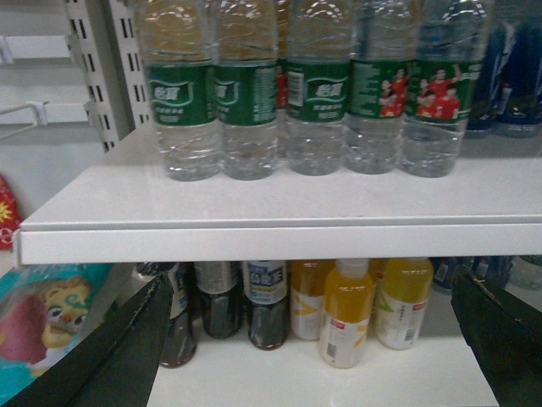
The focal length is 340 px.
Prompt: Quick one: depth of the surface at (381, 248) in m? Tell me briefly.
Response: Roughly 0.300m from the viewpoint.

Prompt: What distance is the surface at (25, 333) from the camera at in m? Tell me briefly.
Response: I'd say 0.439m.

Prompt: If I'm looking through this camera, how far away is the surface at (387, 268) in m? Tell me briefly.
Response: Approximately 0.486m.

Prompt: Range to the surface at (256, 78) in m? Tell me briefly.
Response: The surface at (256, 78) sits about 0.313m away.

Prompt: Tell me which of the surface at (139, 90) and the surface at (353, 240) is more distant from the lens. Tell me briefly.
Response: The surface at (139, 90) is the farther one.

